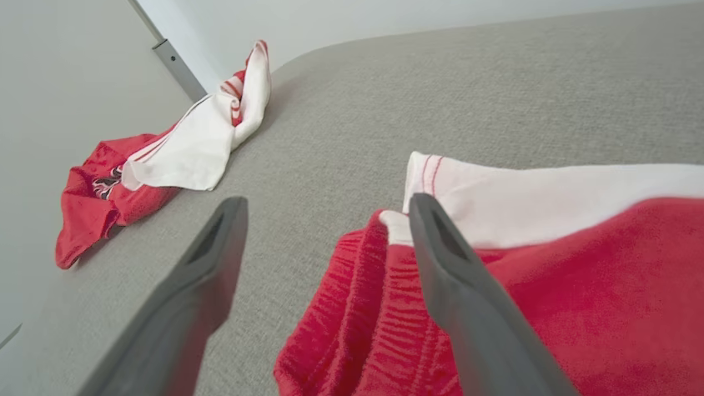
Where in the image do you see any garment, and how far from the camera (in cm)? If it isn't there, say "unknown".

(x=643, y=315), 10.9 cm

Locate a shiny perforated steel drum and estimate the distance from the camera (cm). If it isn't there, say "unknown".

unknown

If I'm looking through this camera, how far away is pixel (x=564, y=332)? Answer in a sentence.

Pixel (x=564, y=332) is at a depth of 11.6 cm.

